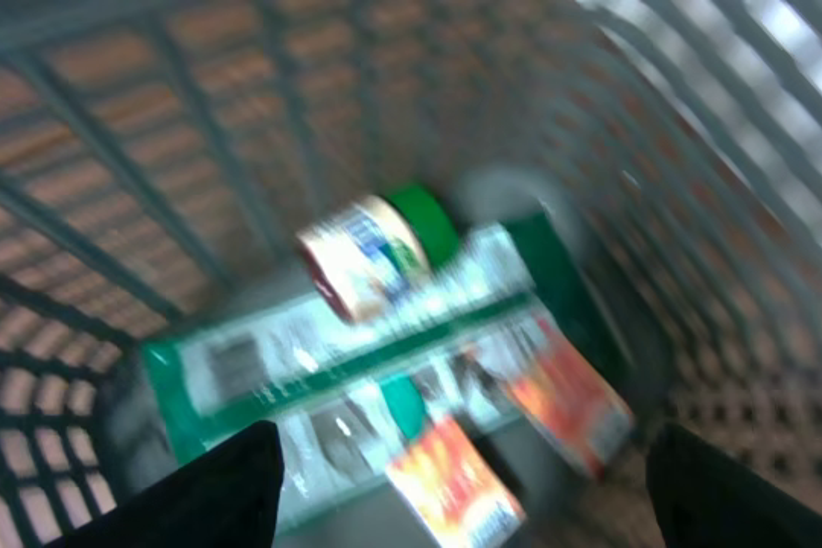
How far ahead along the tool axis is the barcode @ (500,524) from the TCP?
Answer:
13.4 cm
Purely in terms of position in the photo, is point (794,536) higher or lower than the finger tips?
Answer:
lower
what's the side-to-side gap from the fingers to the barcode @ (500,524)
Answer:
right by 2.4 cm
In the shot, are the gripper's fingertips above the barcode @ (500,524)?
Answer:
yes
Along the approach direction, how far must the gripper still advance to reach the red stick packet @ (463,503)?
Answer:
14.0 cm
